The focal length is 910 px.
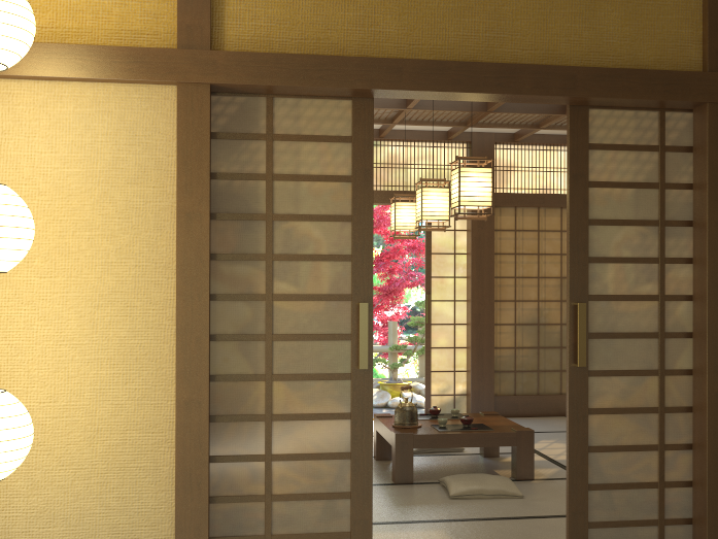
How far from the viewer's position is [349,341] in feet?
13.7

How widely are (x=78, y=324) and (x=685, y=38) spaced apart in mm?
3046

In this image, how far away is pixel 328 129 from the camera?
4.18 metres

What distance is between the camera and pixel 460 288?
9.70m

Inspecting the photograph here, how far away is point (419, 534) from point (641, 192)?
2184 millimetres

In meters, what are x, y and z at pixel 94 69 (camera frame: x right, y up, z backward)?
(-1.10, 0.83, -3.85)

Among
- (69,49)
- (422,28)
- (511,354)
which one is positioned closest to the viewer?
(69,49)

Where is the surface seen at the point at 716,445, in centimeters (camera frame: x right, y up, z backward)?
(167, -82, -421)

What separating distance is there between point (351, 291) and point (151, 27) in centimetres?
143

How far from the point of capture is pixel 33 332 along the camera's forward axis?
3.86 m

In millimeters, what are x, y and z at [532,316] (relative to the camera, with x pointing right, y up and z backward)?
(1847, -506, -9688)

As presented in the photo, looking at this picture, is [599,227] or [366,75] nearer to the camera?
[366,75]

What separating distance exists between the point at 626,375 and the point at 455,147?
5576 millimetres

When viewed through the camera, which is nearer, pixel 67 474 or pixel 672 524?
pixel 67 474

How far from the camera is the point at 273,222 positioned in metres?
4.13

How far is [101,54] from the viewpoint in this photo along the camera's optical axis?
3.86 m

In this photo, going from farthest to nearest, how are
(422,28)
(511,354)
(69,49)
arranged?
(511,354) → (422,28) → (69,49)

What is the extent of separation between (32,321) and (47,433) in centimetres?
48

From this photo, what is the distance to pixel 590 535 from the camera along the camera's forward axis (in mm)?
4301

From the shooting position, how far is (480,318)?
374 inches

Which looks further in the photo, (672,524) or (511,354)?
(511,354)

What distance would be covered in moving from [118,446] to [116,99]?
1.48 m

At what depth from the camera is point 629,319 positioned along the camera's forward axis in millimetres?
4346
